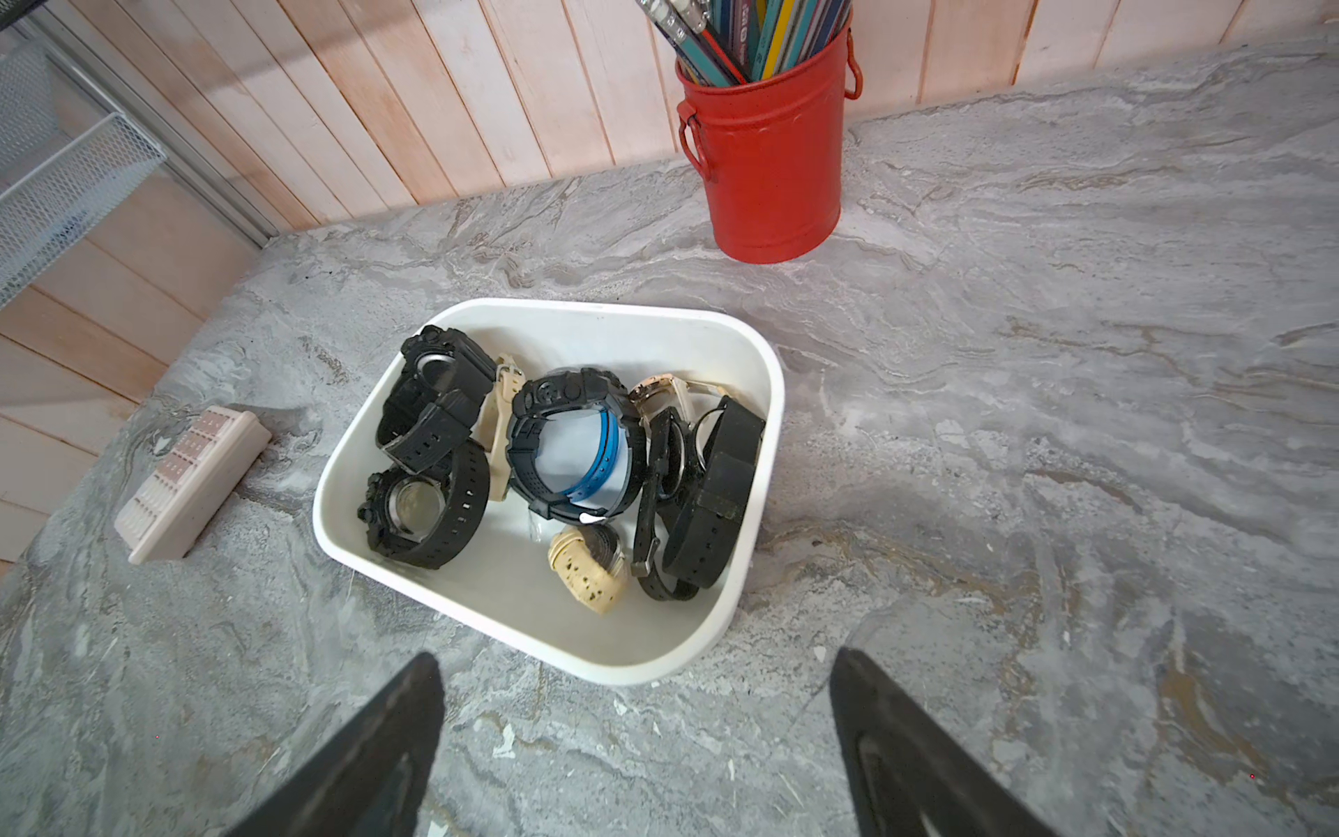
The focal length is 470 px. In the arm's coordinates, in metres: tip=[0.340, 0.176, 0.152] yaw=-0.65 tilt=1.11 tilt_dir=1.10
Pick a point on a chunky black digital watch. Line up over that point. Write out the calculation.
Chunky black digital watch: at (588, 388)
Going straight down, the gripper lands at: (750, 730)
Error right in the picture ≈ -0.059 m
Error up in the picture ≈ 0.140 m
Picture right, in the arm's axes = (cos(yaw), sin(yaw)) = (cos(-0.65), sin(-0.65)) = (0.796, -0.605)
Picture up, in the arm's axes = (-sin(yaw), cos(yaw)) = (0.605, 0.796)
Move = error right · picture right + error up · picture up = -0.059 · (0.796, -0.605) + 0.140 · (0.605, 0.796) = (0.038, 0.147) m
Goal = tip + move = (0.340, 0.176) + (0.038, 0.147) = (0.378, 0.323) m
Length of the move = √(0.038² + 0.147²) = 0.152 m
Lined up to begin with (within 0.02 m)? 0.152 ≥ 0.02, so no
